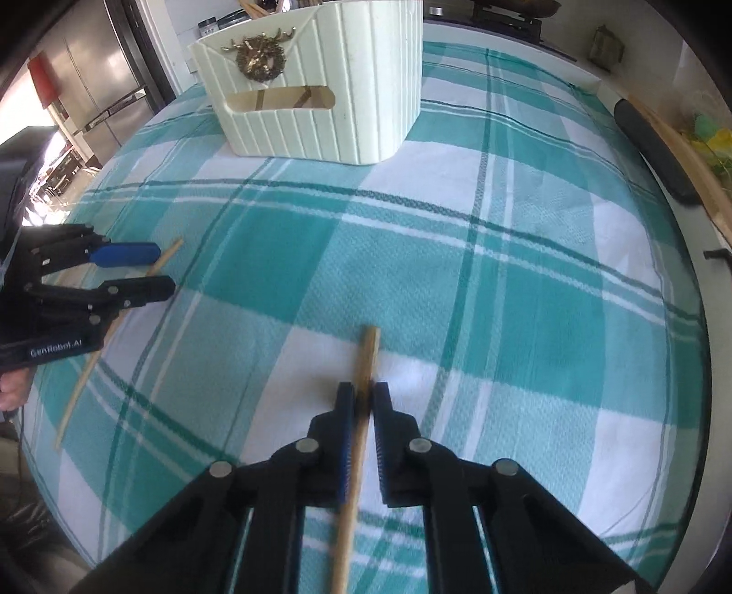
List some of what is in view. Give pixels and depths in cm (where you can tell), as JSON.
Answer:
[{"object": "cutting board", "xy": [686, 155]}, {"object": "steel fridge", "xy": [95, 68]}, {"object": "cream utensil holder", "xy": [320, 133], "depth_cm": 16.5}]

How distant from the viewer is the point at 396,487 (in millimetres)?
64

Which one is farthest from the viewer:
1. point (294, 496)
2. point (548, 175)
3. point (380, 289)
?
point (548, 175)

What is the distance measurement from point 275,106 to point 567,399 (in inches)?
10.34

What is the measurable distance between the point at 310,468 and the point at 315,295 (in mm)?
93

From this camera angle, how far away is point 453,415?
11.7 centimetres

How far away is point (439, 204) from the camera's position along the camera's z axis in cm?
16.4

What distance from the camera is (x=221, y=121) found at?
0.568ft

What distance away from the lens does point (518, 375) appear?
12.0 centimetres

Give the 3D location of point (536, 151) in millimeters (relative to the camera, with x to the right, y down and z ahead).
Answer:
(157, -147, 184)

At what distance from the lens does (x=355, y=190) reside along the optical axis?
174 millimetres

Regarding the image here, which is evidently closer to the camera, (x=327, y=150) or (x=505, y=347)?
(x=505, y=347)

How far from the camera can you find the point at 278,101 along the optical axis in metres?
0.15

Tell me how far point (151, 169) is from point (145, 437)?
304 millimetres

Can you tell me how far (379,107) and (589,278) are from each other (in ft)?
0.57

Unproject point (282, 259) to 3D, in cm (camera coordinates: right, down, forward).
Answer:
(-4.6, -3.3, 15.7)

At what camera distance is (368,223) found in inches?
6.39
